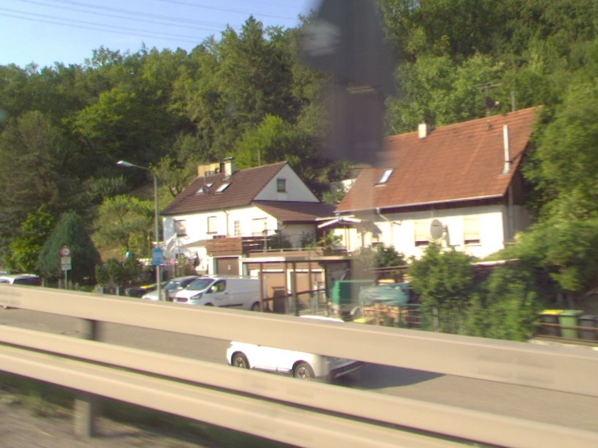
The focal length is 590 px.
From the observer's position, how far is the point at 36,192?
45313 mm

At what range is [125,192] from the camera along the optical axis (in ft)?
252

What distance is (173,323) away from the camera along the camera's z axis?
28.7 m

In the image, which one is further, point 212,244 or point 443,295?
point 212,244

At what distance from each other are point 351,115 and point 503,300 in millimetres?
16192

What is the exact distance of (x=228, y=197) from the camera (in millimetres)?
42868

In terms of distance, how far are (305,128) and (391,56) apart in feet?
176

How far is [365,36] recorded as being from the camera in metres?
3.32

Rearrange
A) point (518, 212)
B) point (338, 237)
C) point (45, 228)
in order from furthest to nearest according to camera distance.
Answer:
1. point (45, 228)
2. point (338, 237)
3. point (518, 212)

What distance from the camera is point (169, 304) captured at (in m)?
31.7

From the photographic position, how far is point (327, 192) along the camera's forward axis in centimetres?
5525

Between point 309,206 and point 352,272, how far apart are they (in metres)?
15.8

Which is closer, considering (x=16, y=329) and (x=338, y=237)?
(x=16, y=329)

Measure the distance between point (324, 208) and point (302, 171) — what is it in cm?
946

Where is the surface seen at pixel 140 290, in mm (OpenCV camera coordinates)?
(-9040, 3667, 35483)

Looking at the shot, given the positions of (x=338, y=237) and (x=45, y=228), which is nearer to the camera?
(x=338, y=237)

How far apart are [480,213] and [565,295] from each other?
243 inches

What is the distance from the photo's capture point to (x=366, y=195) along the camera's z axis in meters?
3.28

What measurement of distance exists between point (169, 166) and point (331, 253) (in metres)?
43.3

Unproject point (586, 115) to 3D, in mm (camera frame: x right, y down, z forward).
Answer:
(11562, -4185, 22435)

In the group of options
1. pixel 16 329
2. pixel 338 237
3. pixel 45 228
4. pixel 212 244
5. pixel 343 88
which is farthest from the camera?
pixel 45 228

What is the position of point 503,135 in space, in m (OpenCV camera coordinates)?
(10.21, -4.25, 28.31)

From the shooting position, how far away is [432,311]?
19592 millimetres
